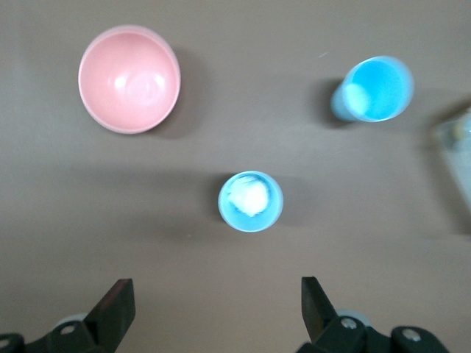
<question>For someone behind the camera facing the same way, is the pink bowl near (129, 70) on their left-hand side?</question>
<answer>yes</answer>
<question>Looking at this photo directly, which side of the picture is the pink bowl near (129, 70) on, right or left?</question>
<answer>left</answer>
